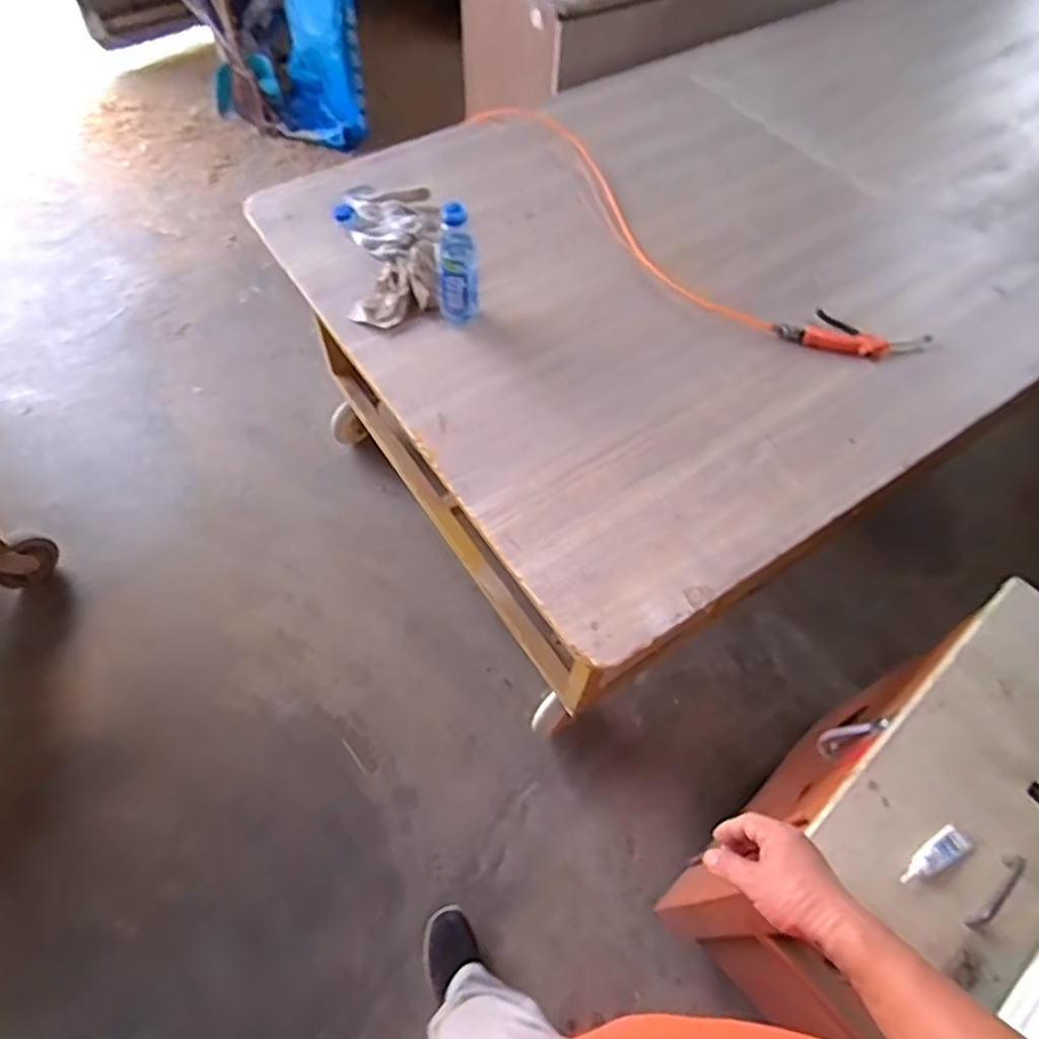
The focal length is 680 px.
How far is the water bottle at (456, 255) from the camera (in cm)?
119.6
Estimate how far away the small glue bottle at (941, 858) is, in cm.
76.1
